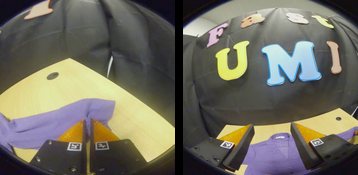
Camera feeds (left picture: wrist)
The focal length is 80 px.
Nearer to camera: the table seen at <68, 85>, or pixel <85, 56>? table seen at <68, 85>
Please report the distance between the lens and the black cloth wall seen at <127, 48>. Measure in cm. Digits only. 31.8
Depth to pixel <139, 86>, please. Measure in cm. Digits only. 37.9
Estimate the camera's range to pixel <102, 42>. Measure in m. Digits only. 0.401
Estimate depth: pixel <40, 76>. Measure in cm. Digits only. 29.0
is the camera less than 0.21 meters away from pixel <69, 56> nope
